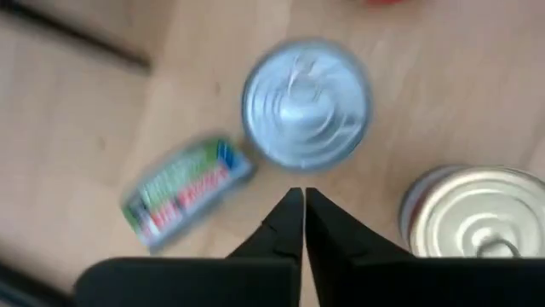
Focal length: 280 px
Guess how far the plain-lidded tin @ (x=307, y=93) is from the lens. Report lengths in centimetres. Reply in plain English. 18.4 centimeters, roughly.
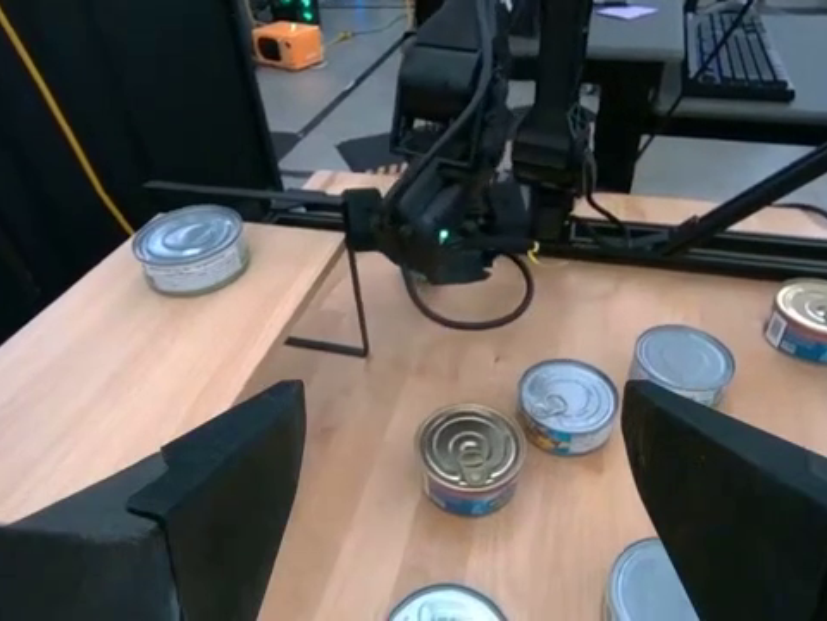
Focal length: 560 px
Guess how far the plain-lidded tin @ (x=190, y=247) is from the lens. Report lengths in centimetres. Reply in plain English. 41.4 centimeters, roughly.
